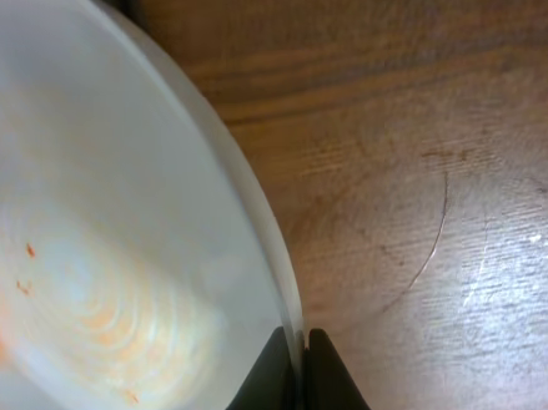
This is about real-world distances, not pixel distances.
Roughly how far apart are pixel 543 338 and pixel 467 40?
0.16 meters

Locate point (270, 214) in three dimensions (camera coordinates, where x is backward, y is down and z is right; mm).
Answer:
(-194, 5, -1)

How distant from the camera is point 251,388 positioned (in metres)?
0.07

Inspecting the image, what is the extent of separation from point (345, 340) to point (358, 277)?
3.7 centimetres

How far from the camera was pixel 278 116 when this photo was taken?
18.2 cm

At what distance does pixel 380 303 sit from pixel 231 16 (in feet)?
0.50

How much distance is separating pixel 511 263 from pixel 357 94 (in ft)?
0.38

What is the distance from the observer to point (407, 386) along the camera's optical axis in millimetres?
217

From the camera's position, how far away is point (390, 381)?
217mm

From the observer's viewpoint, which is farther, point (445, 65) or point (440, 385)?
point (440, 385)

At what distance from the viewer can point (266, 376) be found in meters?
0.07

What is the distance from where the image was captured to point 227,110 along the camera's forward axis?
182 mm

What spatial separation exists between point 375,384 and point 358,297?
54 millimetres

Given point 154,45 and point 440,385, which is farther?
point 440,385

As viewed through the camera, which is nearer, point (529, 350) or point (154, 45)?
point (154, 45)

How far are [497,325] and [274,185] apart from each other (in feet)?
0.46

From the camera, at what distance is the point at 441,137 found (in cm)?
18.1

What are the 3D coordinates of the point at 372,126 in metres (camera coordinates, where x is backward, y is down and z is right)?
(-0.181, -0.036, 0.045)

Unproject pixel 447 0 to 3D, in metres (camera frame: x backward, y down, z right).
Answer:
(-0.166, -0.087, 0.074)

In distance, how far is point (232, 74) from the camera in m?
0.18

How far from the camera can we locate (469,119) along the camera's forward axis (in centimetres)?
17.8
